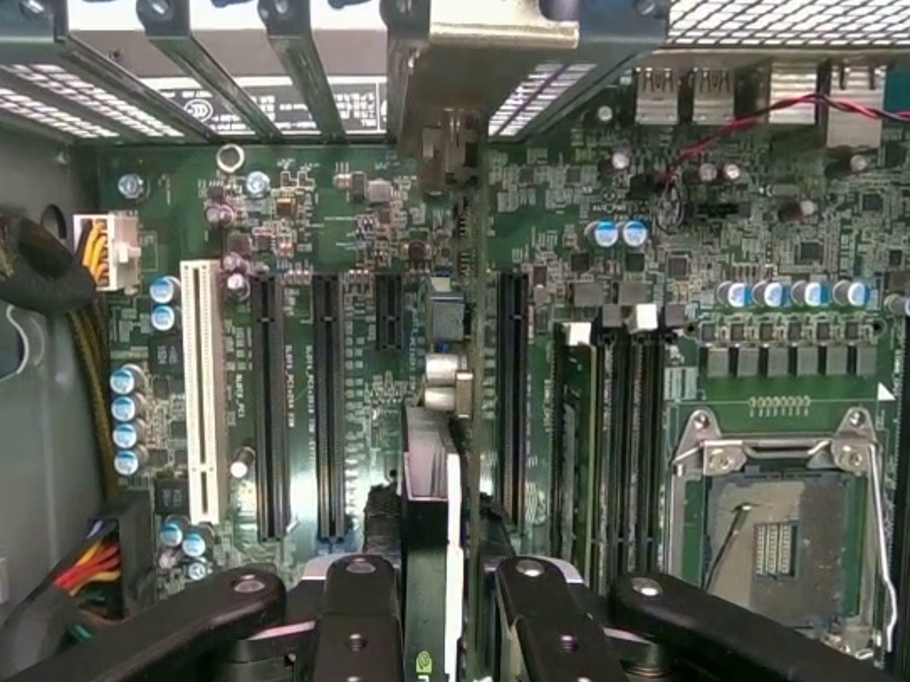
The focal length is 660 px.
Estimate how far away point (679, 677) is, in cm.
9.4
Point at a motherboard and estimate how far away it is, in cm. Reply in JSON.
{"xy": [689, 392], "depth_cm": 22.8}
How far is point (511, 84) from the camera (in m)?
0.138
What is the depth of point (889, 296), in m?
0.227
